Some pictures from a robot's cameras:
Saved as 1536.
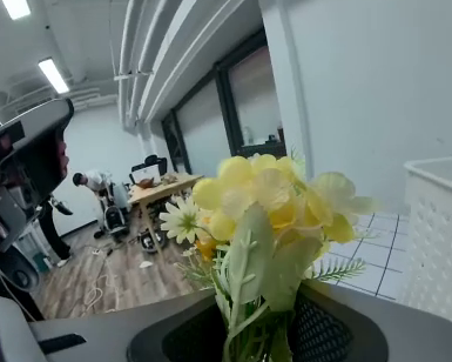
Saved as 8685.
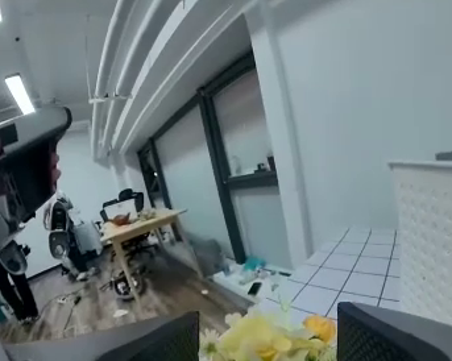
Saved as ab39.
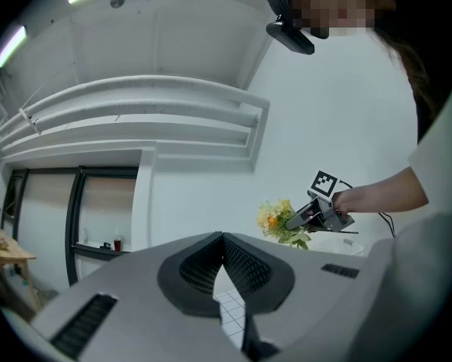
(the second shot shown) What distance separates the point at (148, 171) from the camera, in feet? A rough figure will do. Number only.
12

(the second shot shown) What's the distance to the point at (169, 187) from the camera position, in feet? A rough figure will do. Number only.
10

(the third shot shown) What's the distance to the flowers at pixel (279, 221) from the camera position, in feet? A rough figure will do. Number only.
1

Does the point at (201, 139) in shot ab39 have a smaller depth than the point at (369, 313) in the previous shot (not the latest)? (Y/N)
N

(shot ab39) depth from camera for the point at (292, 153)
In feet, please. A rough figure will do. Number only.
2

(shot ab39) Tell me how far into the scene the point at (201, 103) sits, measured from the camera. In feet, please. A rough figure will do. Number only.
3

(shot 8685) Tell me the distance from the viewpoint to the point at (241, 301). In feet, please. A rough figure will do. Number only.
5

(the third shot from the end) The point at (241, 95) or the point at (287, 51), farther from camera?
point at (241, 95)

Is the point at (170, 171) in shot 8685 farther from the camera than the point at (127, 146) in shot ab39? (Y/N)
Y

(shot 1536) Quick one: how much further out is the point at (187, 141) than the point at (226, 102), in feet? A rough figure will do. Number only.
5

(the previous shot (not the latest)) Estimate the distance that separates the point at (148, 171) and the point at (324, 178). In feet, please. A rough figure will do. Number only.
11

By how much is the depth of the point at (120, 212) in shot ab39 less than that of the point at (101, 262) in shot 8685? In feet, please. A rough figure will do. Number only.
8

